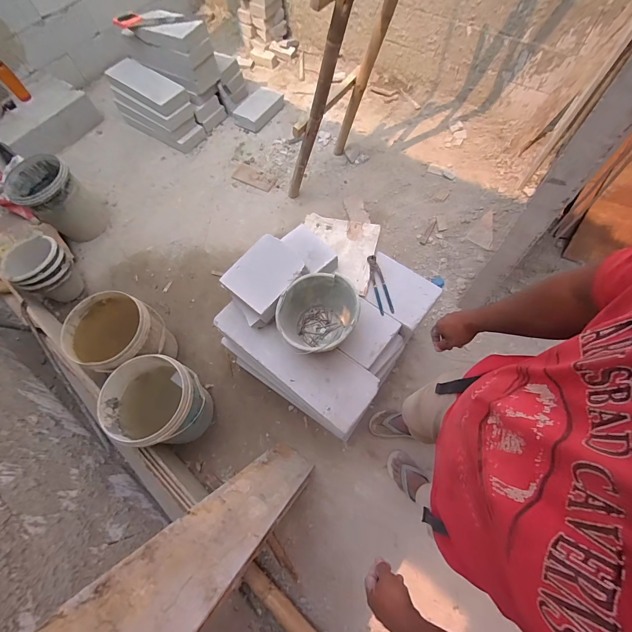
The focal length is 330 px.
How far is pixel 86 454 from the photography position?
1235mm

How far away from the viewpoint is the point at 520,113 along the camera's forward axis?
201.2 centimetres

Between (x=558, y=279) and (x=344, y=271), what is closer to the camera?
(x=558, y=279)

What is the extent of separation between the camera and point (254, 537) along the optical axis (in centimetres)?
79.4

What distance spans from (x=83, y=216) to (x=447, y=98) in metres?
2.35

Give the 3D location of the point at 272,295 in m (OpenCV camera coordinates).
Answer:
(-0.135, -0.064, 1.023)

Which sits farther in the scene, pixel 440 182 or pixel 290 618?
pixel 440 182

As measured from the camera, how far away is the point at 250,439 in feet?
4.61

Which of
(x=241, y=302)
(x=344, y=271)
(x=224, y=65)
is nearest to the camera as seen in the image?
(x=241, y=302)

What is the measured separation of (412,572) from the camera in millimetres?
1158

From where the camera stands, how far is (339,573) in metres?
1.20

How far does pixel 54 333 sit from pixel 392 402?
156.3cm

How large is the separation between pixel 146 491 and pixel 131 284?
98.0 cm

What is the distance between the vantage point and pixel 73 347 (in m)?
1.24

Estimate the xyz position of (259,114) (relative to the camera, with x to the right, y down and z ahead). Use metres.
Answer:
(-0.376, -1.349, 2.191)

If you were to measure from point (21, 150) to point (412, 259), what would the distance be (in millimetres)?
2486

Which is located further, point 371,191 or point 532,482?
point 371,191

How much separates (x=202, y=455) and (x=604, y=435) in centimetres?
141.8

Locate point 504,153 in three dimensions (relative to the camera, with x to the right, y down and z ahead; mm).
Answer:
(1097, -945, 1907)

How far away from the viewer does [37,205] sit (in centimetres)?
163.8

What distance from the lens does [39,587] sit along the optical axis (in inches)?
26.11

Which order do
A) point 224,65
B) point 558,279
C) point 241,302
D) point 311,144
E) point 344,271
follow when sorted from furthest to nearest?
1. point 224,65
2. point 311,144
3. point 344,271
4. point 241,302
5. point 558,279

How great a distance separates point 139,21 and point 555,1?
2.23 m
